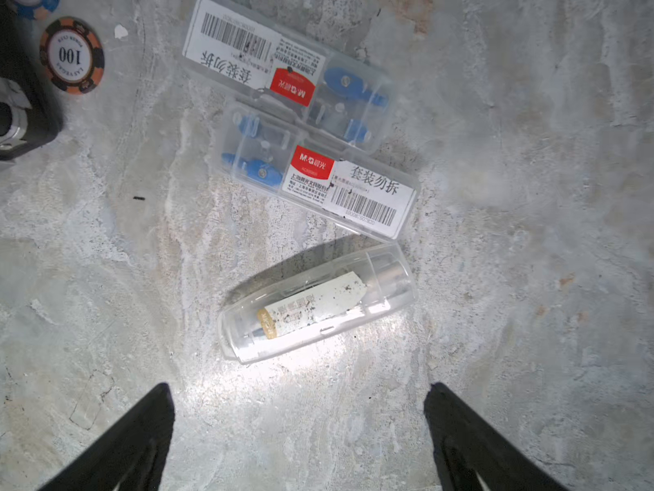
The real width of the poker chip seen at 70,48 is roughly 4 cm.
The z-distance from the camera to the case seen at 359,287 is 17 cm.
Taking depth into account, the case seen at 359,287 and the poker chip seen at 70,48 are 23 cm apart.
